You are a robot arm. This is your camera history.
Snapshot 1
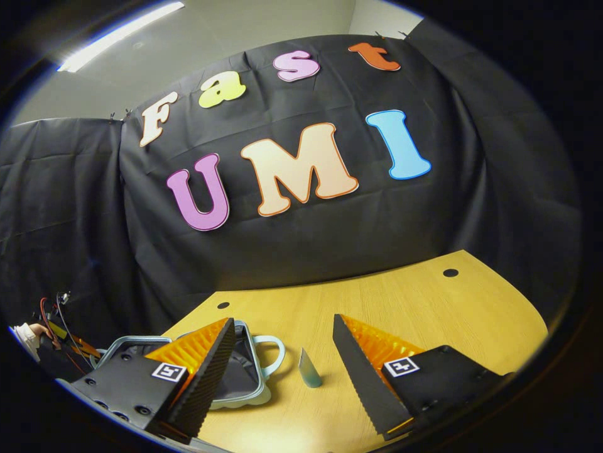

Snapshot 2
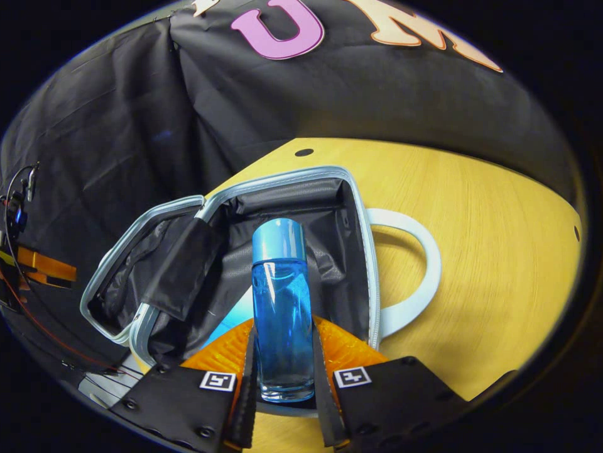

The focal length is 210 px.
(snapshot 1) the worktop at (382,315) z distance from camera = 466 mm
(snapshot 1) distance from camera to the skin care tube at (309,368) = 260 mm
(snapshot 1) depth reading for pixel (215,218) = 721 mm
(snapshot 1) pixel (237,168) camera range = 692 mm
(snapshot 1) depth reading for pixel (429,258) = 671 mm
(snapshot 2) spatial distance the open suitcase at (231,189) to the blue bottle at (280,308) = 254 mm
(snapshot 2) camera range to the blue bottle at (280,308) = 110 mm
